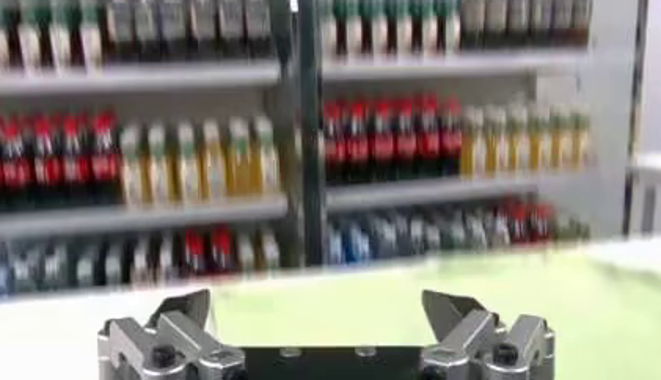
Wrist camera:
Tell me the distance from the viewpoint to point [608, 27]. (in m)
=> Roughly 1.554 m.
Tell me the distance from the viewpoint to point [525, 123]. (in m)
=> Roughly 1.328 m.
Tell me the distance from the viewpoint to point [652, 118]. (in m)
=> Roughly 2.426 m.
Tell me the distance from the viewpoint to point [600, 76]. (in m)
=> Roughly 1.597 m.
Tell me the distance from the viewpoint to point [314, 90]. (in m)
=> Roughly 1.229 m.
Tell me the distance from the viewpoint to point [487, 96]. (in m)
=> Roughly 1.549 m.
